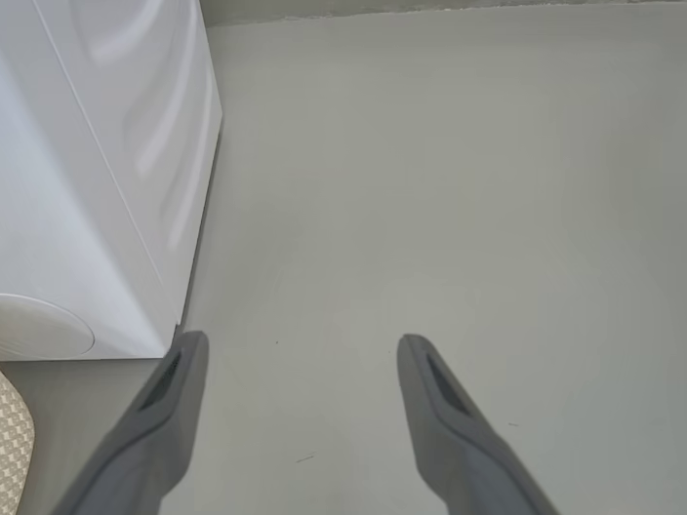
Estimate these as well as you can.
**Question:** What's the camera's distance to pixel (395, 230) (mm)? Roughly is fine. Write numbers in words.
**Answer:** Five hundred eleven millimetres

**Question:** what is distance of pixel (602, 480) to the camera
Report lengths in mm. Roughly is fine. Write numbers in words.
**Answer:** Three hundred fifty-one millimetres

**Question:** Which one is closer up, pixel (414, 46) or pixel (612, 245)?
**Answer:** Pixel (612, 245)

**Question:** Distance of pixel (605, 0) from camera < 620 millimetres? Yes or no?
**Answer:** No

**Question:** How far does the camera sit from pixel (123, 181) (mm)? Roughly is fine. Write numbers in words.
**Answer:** Three hundred twenty millimetres

